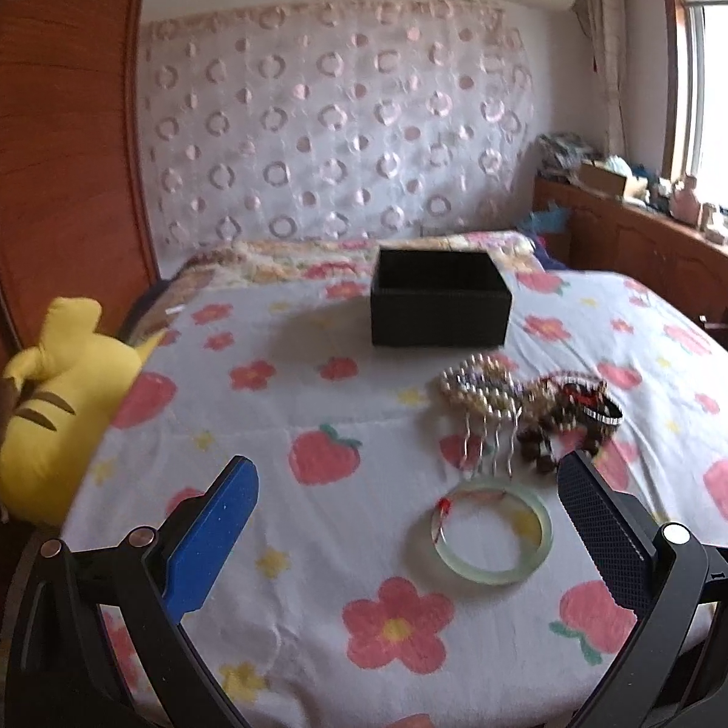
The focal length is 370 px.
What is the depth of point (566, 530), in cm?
19.1
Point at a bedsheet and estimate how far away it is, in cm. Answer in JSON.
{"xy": [333, 617], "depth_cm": 14.9}
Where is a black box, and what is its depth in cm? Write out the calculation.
Pixel: (431, 299)
Endpoints: (370, 296), (511, 301)
Size in pixels = √((511 − 370)² + (301 − 296)²) = 141 px
Real size ≈ 12.4 cm
Distance = focal length × real size ÷ size in pixels = 370 × 12.4 ÷ 141 = 32.5 cm
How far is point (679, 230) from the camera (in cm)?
119.3
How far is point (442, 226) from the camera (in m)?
2.213
